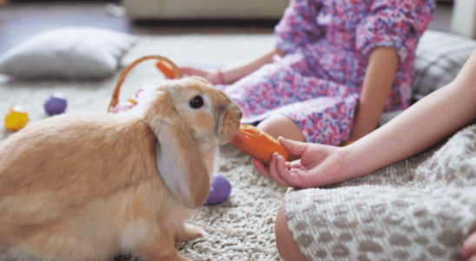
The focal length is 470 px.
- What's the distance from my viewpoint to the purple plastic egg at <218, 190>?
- 0.721 metres
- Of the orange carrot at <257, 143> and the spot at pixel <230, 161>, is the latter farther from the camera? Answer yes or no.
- Yes
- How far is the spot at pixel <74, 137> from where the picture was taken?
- 0.549 metres
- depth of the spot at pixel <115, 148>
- 0.550 metres
